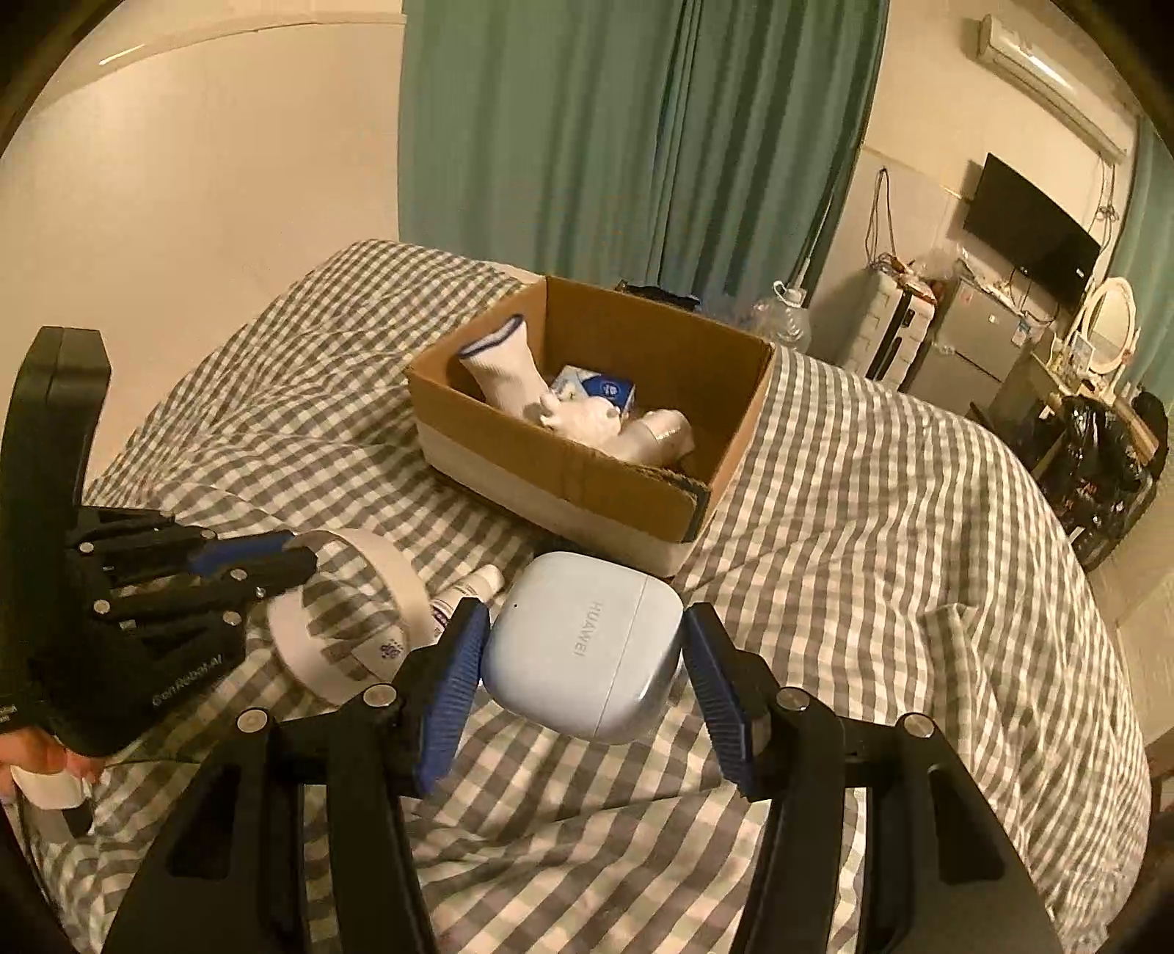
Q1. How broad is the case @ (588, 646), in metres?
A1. ~0.046 m

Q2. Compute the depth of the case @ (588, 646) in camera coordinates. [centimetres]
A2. ~10.2 cm

